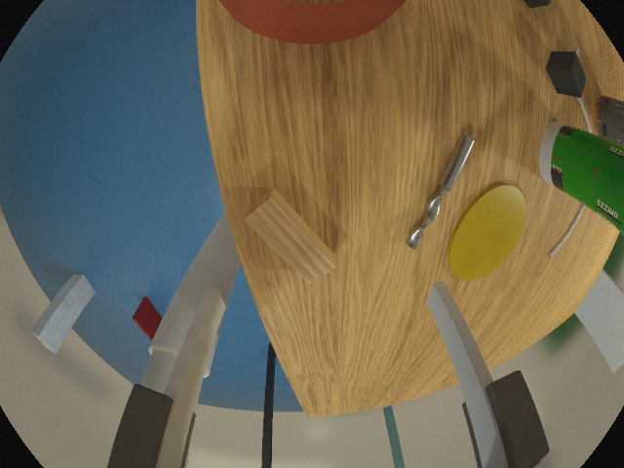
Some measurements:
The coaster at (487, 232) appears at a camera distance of 6.0 inches.
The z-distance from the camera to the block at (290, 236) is 5.1 inches.
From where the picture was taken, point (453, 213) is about 5.7 inches away.
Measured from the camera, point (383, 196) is 5.4 inches away.
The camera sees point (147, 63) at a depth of 25.3 inches.
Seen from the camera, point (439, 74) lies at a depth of 3.7 inches.
